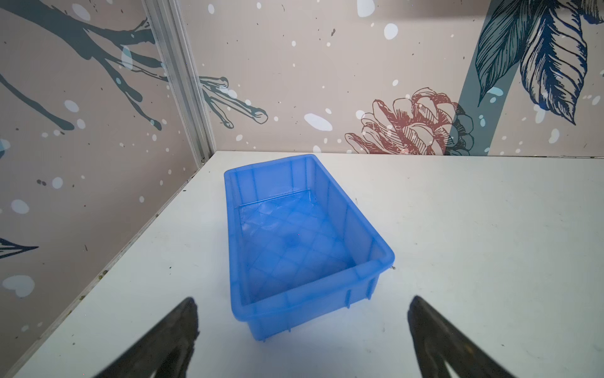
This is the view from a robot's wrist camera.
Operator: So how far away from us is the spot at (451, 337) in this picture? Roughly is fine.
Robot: around 7 centimetres
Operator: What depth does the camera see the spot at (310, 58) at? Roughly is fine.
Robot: around 41 centimetres
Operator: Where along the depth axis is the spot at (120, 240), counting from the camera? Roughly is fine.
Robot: around 33 centimetres
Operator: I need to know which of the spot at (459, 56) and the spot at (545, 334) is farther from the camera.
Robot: the spot at (459, 56)
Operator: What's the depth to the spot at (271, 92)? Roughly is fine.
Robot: around 45 centimetres
